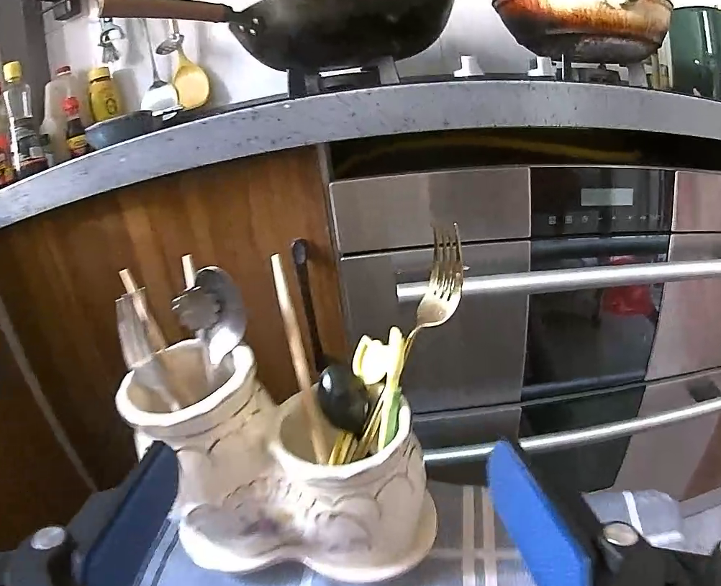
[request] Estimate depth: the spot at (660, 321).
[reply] 18.6 inches
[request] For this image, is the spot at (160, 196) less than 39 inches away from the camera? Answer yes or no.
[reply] Yes
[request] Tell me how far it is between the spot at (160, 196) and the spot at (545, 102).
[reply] 15.2 inches
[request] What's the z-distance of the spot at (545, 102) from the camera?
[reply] 13.9 inches
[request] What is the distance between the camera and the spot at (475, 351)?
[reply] 19.3 inches
